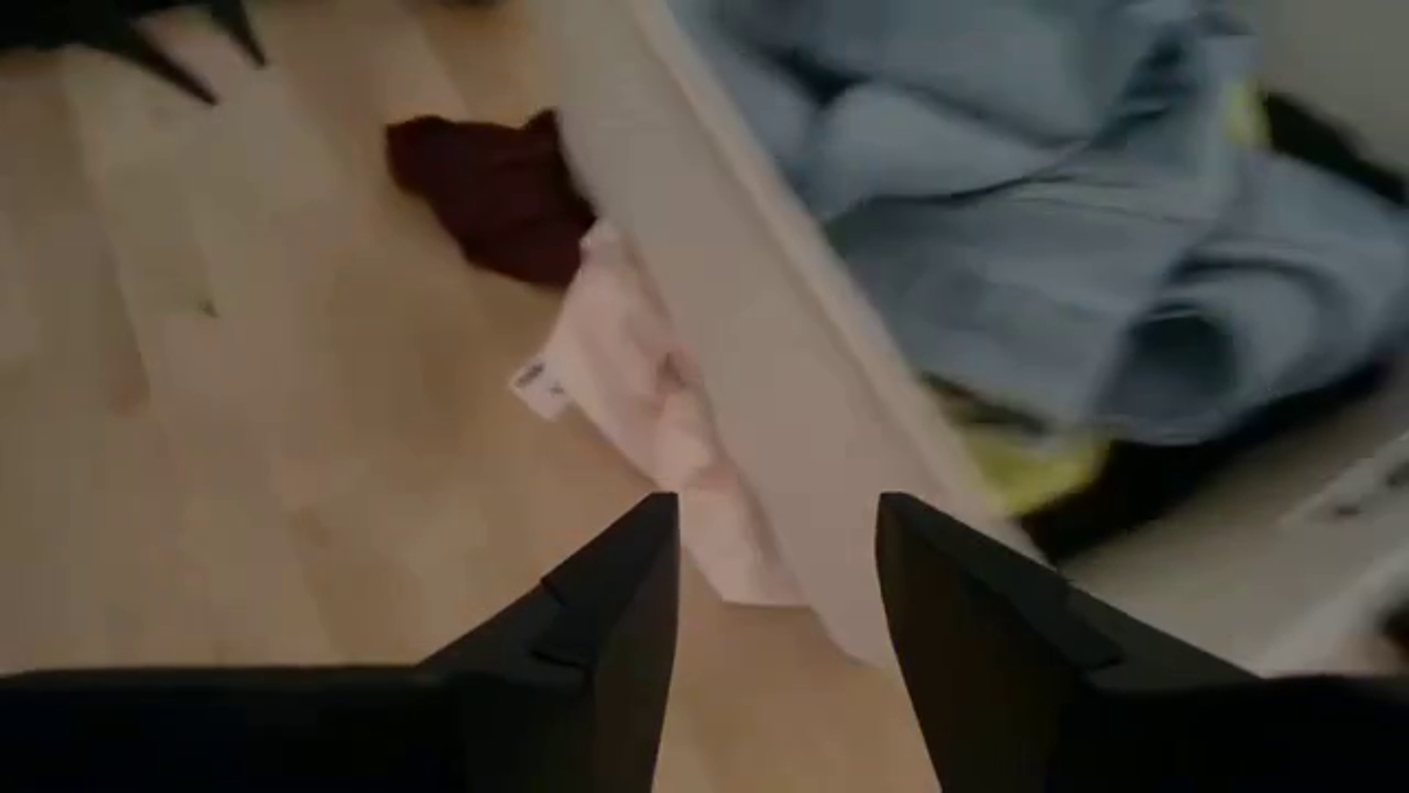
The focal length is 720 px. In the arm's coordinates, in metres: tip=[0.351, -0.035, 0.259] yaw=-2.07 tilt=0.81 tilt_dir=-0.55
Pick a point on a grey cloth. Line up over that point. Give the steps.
Grey cloth: pixel (1117, 272)
Where the gripper would land: (701, 673)
Offset right in the picture: about 0.116 m
Offset up in the picture: about 0.098 m
Picture right, in the arm's axes = (cos(yaw), sin(yaw)) = (cos(-2.07), sin(-2.07)) = (-0.479, -0.878)
Picture up, in the arm's axes = (-sin(yaw), cos(yaw)) = (0.878, -0.479)
Move = offset right * picture right + offset up * picture up = 0.116 * (-0.479, -0.878) + 0.098 * (0.878, -0.479) = (0.030, -0.149) m
Goal = tip + move = (0.351, -0.035) + (0.030, -0.149) = (0.381, -0.184) m
Distance to move = sqrt(0.030^2 + (-0.149)^2) = 0.152 m
Already lined up (within 0.02 m)? 0.152 >= 0.02, so no
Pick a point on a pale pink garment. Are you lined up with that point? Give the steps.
Pale pink garment: pixel (619, 362)
Where the gripper would land: (701, 673)
Offset right in the picture: about -0.043 m
Offset up in the picture: about 0.135 m
Picture right, in the arm's axes = (cos(yaw), sin(yaw)) = (cos(-2.07), sin(-2.07)) = (-0.479, -0.878)
Picture up, in the arm's axes = (-sin(yaw), cos(yaw)) = (0.878, -0.479)
Move = offset right * picture right + offset up * picture up = -0.043 * (-0.479, -0.878) + 0.135 * (0.878, -0.479) = (0.139, -0.027) m
Goal = tip + move = (0.351, -0.035) + (0.139, -0.027) = (0.490, -0.062) m
Distance to move = sqrt(0.139^2 + (-0.027)^2) = 0.142 m
Lined up (within 0.02 m)? 0.142 >= 0.02, so no
